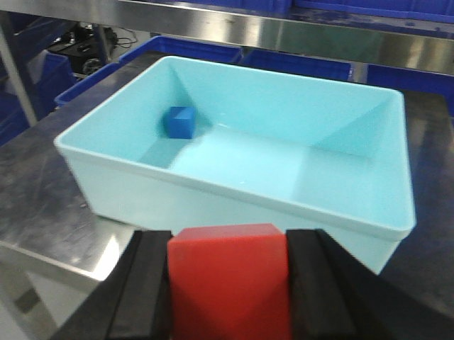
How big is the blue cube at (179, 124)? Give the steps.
True size ≈ 4.5 cm
Endpoints: (179, 107), (179, 138)
Size in pixels = 138 − 107 = 31 px
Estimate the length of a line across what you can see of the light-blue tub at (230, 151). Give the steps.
True size ≈ 31.7 cm
Endpoints: (77, 122), (410, 185)
Size in pixels = √((410 − 77)² + (185 − 122)²) = 339 px
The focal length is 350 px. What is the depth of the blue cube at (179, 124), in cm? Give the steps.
Distance from the camera = focal length × true size ÷ size in pixels = 350 × 4.5 ÷ 31 = 50.8 cm
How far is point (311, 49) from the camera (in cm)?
65.7
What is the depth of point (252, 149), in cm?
49.3
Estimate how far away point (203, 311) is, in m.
0.099
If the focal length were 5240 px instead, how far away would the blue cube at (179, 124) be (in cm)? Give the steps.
Distance from the camera = focal length × true size ÷ size in pixels = 5240 × 4.5 ÷ 31 = 760.6 cm
